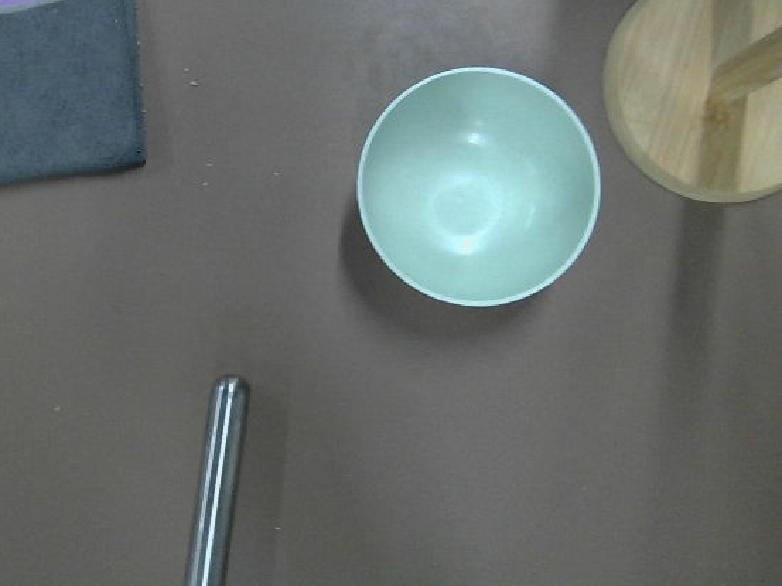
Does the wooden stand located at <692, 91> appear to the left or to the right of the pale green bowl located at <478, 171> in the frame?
Right
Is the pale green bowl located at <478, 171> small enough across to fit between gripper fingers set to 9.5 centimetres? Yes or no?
No
